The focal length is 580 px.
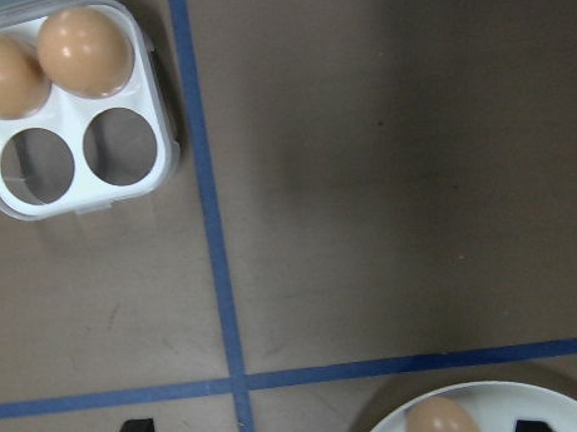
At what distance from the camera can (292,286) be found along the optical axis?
337mm

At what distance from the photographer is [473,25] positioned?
12.58 inches

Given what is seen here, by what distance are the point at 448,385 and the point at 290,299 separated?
0.106 meters

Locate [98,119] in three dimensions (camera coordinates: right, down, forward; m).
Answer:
(-0.102, -0.052, 0.312)

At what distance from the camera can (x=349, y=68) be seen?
324 millimetres

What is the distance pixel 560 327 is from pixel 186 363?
0.219 meters

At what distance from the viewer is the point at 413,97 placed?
1.064 ft

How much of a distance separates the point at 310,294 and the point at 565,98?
176mm

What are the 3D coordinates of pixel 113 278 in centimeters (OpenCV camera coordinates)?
(-10.4, 3.7, 34.0)

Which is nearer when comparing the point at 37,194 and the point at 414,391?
the point at 37,194

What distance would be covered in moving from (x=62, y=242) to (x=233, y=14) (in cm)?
16.4

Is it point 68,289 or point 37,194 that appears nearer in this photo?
point 37,194

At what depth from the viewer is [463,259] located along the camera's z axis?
332 millimetres

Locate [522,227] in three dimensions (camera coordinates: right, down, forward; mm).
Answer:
(131, 7, 329)

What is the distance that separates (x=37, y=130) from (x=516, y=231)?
0.882 ft

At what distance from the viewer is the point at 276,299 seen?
1.109ft

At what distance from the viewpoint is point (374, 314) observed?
337 mm

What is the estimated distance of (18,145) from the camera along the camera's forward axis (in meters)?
0.313

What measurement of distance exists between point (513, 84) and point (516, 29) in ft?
0.094

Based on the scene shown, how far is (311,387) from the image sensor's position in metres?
0.342
